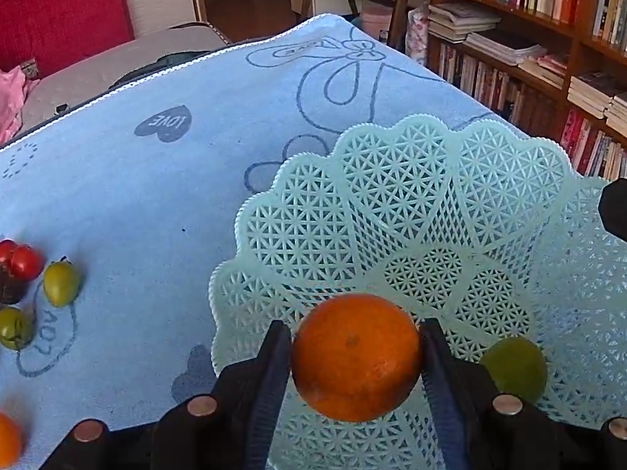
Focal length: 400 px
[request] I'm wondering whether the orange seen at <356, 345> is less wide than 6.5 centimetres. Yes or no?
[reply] Yes
